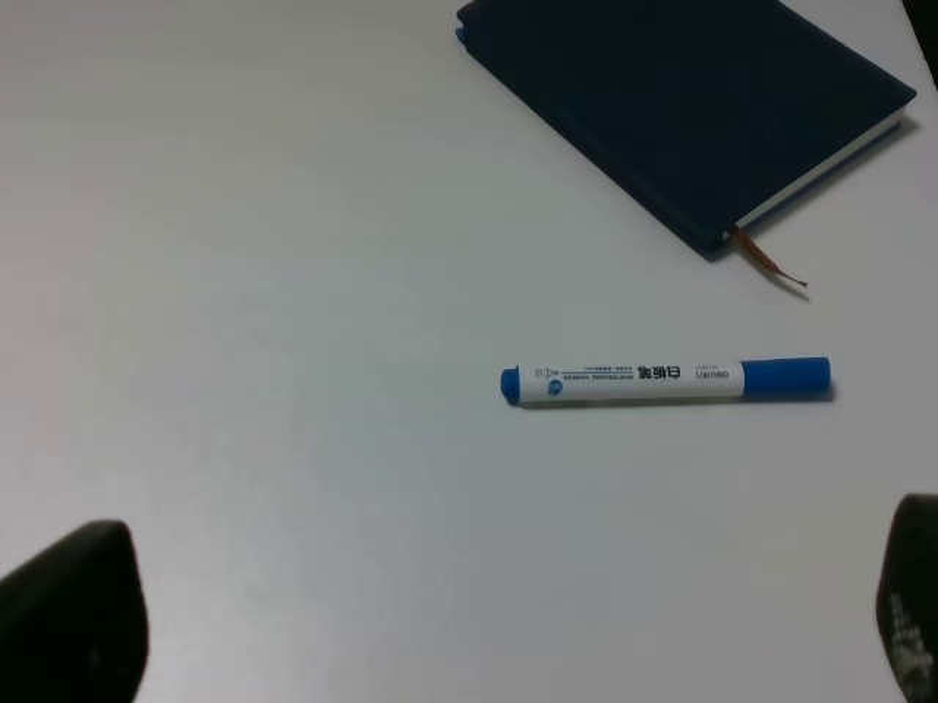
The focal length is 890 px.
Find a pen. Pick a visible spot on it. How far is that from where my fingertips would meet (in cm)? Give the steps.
Where the fingertips would meet: pixel (500, 573), depth ≈ 12.4 cm
Pen: pixel (780, 377), depth ≈ 38.6 cm
Ahead = object depth - fingertip depth = 38.6 - 12.4 = 26.2 cm
Right of the fingertips ≈ 12.8 cm
Down from the fingertips ≈ -2.2 cm
Distance = √(ahead² + right² + down²) = √(26.2² + 12.8² + (-2.2)²) = 29.2 cm
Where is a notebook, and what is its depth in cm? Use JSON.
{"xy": [714, 109], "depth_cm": 47.1}
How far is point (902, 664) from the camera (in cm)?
9.0
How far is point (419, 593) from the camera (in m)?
0.344
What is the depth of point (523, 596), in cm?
34.4
